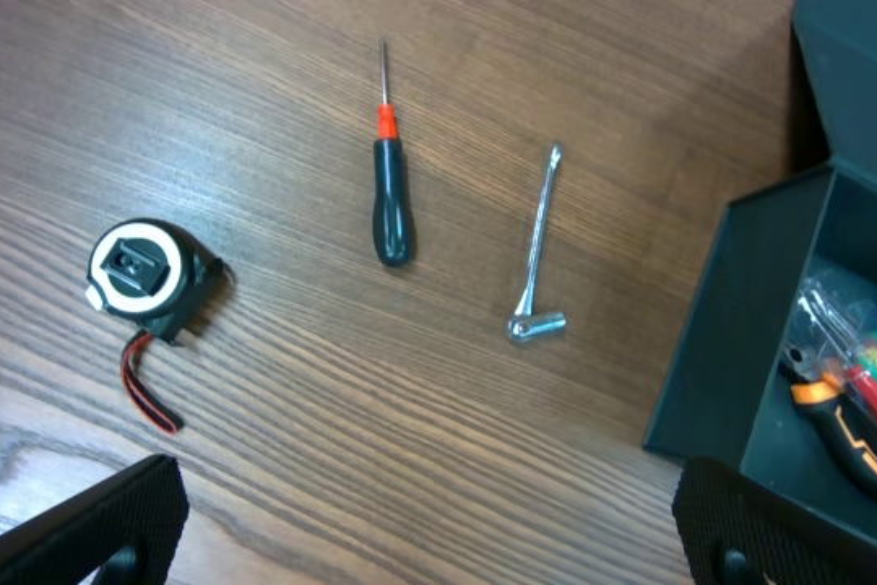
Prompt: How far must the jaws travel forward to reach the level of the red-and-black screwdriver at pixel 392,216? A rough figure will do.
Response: 22 centimetres

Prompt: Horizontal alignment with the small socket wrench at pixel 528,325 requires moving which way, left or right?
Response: right

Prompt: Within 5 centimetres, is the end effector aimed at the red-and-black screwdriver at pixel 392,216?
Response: yes

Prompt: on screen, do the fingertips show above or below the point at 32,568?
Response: above

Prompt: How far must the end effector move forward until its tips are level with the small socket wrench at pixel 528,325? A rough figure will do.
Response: 20 centimetres

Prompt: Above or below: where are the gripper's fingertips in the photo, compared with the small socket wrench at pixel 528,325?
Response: below

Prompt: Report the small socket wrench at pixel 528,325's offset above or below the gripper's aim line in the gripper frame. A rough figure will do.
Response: 8 centimetres down

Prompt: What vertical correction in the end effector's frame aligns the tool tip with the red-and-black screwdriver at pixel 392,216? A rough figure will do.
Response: 2 centimetres down

